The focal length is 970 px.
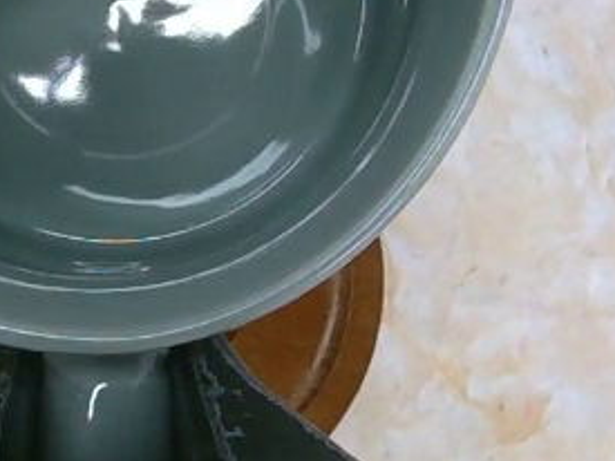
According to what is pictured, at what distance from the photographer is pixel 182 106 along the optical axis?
5.08 inches

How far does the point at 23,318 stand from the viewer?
0.101 metres

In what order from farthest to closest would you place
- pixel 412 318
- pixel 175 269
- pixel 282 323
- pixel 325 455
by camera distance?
pixel 412 318 > pixel 282 323 > pixel 175 269 > pixel 325 455

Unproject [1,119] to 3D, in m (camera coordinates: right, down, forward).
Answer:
(-0.041, -0.015, 0.126)

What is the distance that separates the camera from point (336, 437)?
0.253m

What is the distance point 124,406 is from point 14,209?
0.111 ft

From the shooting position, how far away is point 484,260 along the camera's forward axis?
269 millimetres

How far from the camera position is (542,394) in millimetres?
281

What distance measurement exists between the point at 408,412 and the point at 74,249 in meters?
0.156

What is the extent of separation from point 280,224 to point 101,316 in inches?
0.93

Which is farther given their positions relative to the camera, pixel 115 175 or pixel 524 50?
pixel 524 50

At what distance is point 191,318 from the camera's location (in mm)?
103

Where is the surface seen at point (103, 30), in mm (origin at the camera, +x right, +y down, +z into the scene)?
(-27, -27, 126)

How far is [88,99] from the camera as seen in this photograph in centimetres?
12.7

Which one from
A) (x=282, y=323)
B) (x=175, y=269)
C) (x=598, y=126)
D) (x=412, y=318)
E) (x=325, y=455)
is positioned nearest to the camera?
(x=325, y=455)

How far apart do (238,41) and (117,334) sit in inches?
1.84

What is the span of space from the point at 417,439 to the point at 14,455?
0.626 ft

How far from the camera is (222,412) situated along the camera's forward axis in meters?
0.097

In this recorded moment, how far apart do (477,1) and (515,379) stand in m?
0.187

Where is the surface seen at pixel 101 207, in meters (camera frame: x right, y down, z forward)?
(-0.028, -0.003, 0.129)

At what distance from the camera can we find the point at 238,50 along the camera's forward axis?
0.129m

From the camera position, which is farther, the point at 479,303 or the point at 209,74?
the point at 479,303
